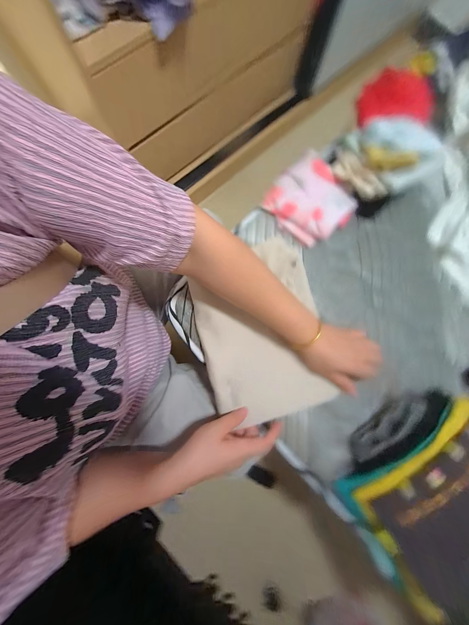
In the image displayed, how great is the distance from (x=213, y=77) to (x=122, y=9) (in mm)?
306

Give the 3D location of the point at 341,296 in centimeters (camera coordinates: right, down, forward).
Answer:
(22.3, -3.4, 42.8)

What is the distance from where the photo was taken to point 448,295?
1.424 feet

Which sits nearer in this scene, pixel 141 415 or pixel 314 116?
pixel 141 415

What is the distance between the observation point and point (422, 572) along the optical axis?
29.8 centimetres

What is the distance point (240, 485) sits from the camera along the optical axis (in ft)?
3.433

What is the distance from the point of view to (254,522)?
0.909 metres

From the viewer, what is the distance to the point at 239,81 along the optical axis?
762mm

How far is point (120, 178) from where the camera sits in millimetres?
189

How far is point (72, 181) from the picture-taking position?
0.538 ft

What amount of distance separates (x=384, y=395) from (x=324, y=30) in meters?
1.368

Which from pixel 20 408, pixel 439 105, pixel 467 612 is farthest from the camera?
pixel 439 105

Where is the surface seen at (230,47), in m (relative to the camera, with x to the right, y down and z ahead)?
(-0.012, -0.834, 0.648)

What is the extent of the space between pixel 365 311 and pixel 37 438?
52.4 cm

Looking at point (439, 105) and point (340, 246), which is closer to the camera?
point (340, 246)

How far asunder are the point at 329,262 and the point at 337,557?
111.4 centimetres

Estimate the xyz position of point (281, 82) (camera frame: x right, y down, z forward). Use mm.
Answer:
(203, -996, 892)

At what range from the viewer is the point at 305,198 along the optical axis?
0.413m

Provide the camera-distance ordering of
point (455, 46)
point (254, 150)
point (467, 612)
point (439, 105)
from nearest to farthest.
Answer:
point (467, 612), point (439, 105), point (455, 46), point (254, 150)

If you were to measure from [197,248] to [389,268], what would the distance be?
41.6 cm

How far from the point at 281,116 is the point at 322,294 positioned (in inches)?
43.05

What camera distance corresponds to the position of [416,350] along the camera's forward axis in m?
0.412

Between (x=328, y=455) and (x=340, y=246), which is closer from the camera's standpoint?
(x=328, y=455)
